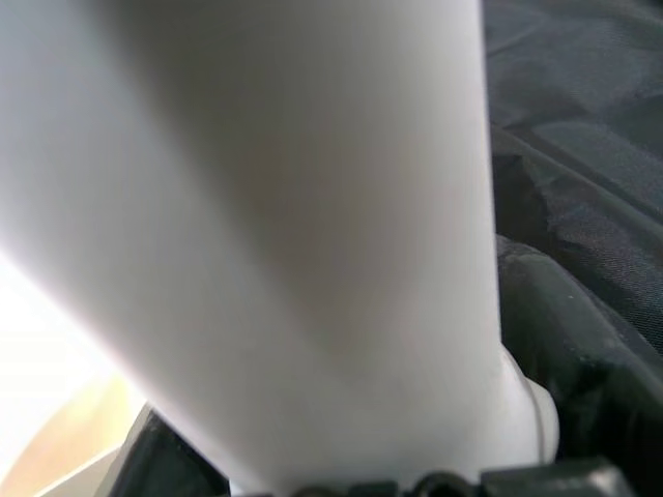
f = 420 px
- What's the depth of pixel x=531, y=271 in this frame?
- 7.1 centimetres
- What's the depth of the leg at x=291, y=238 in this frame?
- 5.2 centimetres
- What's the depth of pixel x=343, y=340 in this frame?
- 6.0 centimetres
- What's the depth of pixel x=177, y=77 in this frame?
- 4.4 centimetres
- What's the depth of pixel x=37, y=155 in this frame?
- 4.7 centimetres
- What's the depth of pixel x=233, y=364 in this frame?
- 6.2 centimetres
